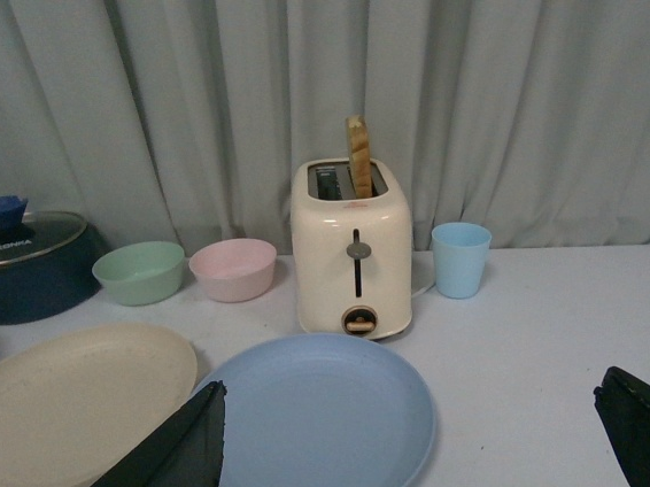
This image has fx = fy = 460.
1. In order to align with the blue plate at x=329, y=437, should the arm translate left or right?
left
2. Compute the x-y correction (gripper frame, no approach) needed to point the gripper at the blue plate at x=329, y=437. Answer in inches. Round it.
left by 1 inch and down by 10 inches
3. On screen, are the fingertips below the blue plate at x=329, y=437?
no
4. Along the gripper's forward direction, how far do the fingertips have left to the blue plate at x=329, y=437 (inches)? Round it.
8 inches
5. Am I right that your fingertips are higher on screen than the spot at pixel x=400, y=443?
yes
